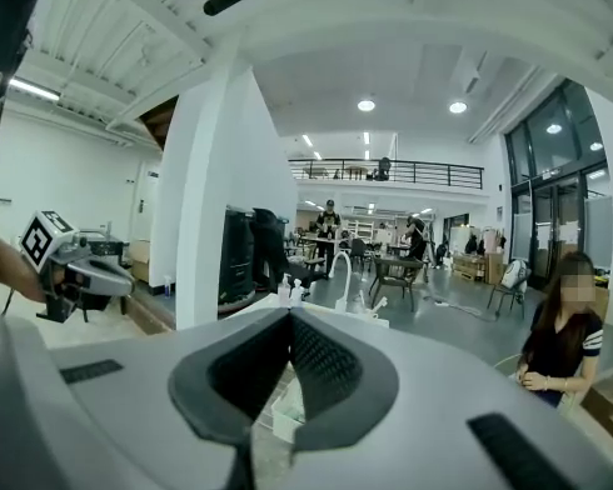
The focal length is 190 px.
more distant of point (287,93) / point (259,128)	point (287,93)
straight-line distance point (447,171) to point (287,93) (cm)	629
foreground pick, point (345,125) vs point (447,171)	point (447,171)
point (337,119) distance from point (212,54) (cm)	642
